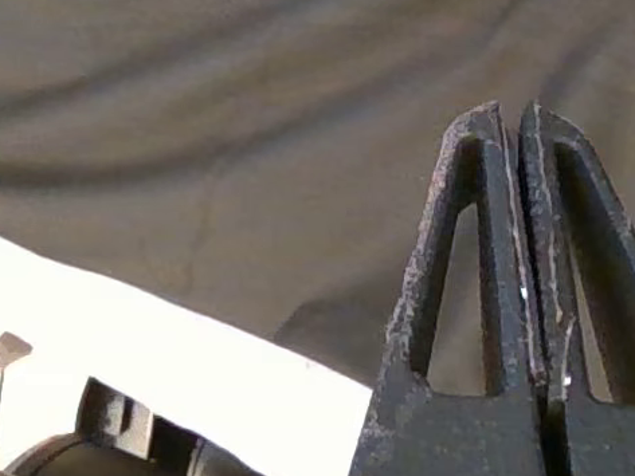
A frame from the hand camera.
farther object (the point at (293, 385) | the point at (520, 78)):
the point at (293, 385)
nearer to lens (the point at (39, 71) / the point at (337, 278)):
the point at (337, 278)
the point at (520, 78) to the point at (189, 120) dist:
0.112 m
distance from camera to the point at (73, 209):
0.315 m
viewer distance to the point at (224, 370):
0.321 m
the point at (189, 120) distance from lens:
0.282 m
